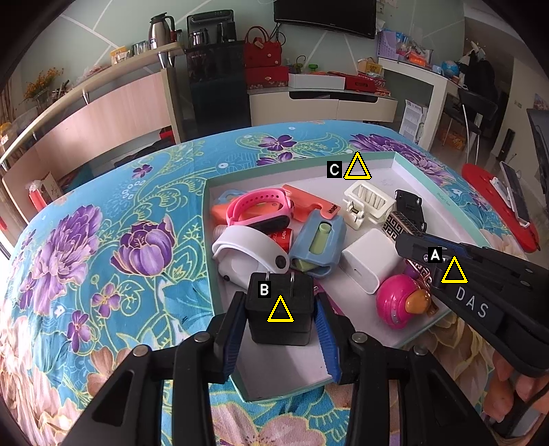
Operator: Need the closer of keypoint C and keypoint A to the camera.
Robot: keypoint A
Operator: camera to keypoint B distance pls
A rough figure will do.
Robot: roughly 11 centimetres
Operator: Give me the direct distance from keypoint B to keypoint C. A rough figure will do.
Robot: roughly 25 centimetres
